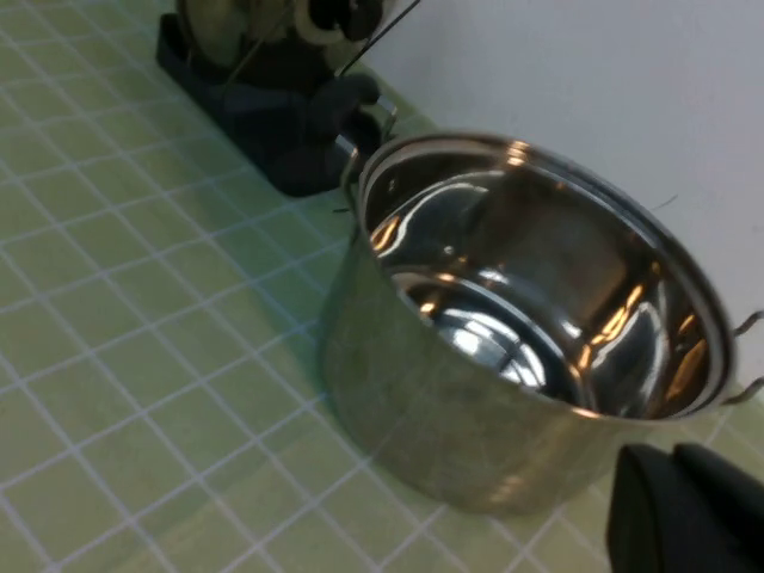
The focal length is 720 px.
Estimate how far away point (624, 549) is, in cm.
10.9
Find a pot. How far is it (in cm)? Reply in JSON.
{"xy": [521, 325], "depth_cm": 53.6}
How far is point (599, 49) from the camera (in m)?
0.616
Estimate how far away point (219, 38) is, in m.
0.547
